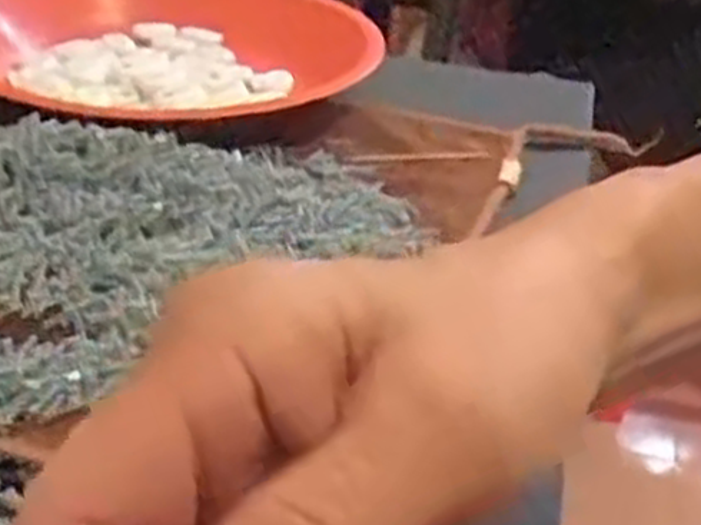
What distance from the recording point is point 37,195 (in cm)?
42.2

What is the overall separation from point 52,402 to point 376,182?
17.7 cm

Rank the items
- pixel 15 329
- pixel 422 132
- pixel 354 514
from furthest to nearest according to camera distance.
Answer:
pixel 422 132 → pixel 15 329 → pixel 354 514

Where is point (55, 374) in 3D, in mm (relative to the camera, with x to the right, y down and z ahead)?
(-85, 32, 328)

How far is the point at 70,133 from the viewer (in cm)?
44.2

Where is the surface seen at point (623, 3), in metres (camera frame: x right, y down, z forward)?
(0.314, -0.298, 1.252)

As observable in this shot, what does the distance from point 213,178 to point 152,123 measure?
37mm

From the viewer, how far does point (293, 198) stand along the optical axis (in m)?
0.422

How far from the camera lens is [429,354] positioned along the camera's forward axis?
7.34 inches

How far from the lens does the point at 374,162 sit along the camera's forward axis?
467 mm

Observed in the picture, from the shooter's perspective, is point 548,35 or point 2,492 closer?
point 2,492

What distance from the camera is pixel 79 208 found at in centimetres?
41.3

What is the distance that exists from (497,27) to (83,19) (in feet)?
2.363

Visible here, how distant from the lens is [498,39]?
3.992ft

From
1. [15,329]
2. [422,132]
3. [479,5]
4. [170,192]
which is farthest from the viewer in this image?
[479,5]

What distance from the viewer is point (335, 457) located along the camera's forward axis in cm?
17.2

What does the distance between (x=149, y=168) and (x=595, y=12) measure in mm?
934

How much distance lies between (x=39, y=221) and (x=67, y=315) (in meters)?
0.062

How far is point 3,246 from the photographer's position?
397 millimetres

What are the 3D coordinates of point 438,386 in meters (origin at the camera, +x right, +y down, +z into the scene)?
(0.015, 0.021, 0.184)

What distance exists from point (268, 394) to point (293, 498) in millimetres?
19

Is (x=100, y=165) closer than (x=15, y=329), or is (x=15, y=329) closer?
(x=15, y=329)

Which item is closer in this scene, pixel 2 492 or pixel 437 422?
pixel 437 422
